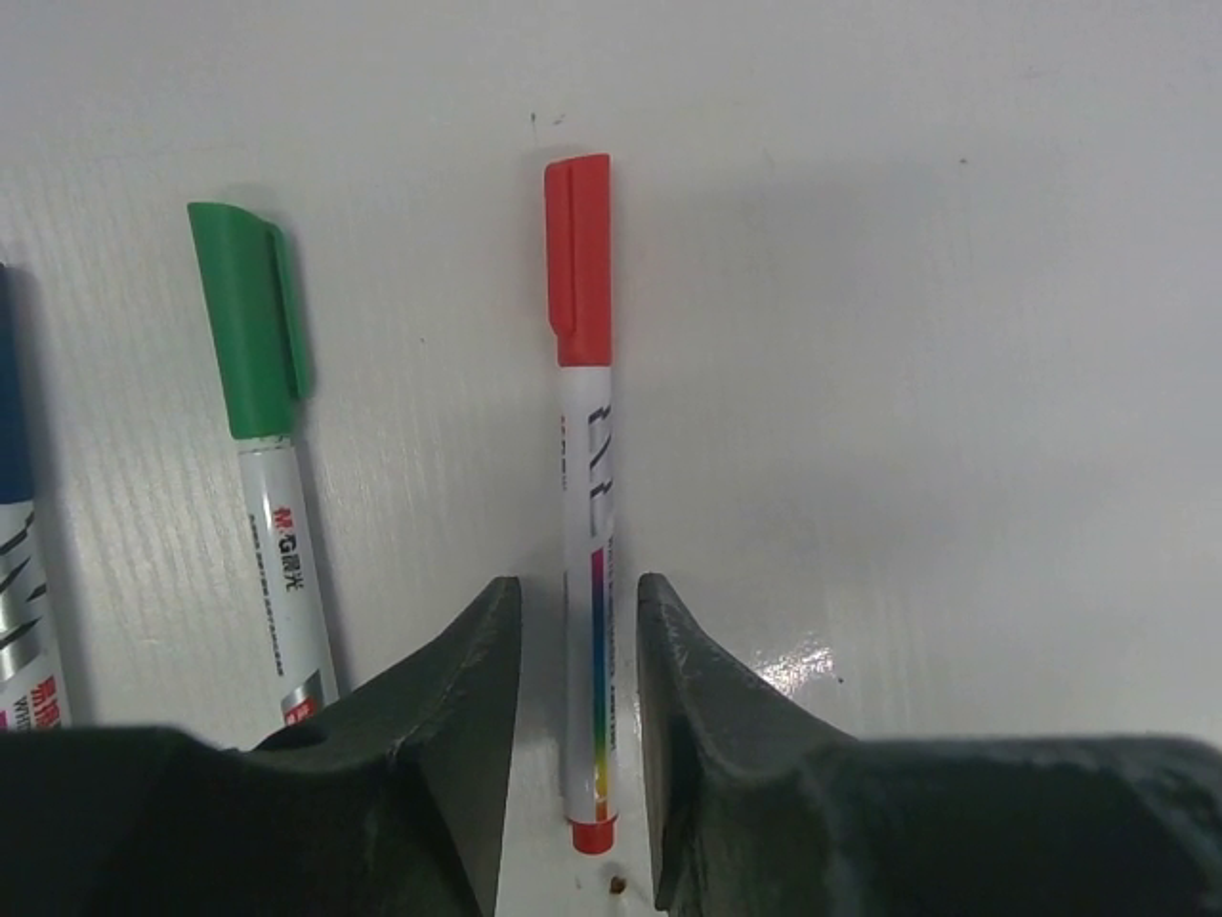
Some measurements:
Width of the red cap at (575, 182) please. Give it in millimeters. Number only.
12
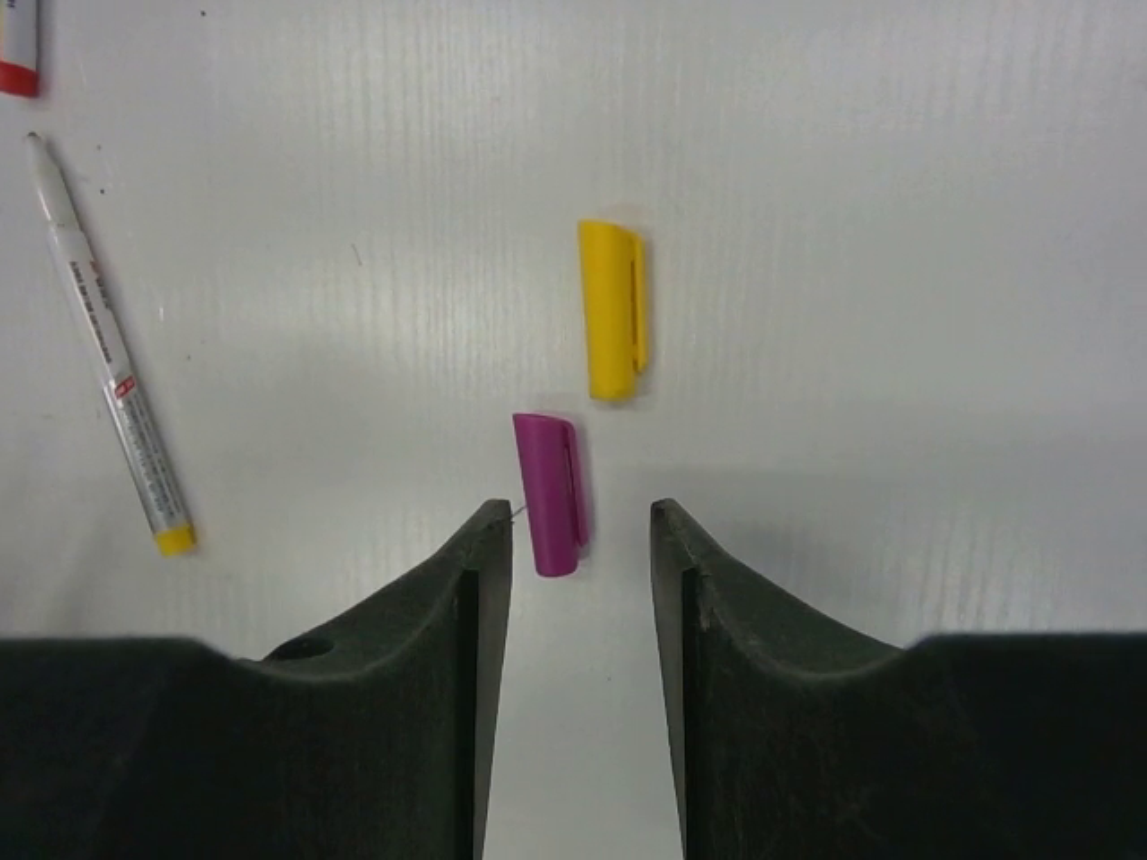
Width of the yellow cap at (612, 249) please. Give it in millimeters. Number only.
14
